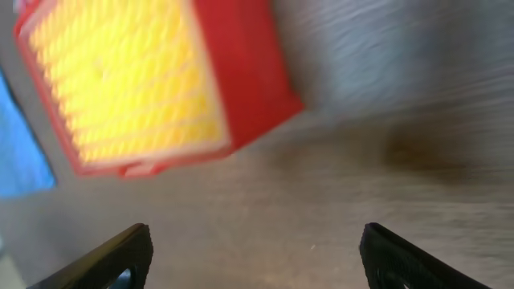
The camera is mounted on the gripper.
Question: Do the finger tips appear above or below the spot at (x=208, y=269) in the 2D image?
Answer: above

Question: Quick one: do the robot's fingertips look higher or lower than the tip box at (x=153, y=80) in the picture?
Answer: lower

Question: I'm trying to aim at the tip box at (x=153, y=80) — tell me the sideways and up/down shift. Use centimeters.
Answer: left 3.9 centimetres, then up 4.9 centimetres

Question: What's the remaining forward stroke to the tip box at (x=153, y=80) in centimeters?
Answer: 2.4 centimetres

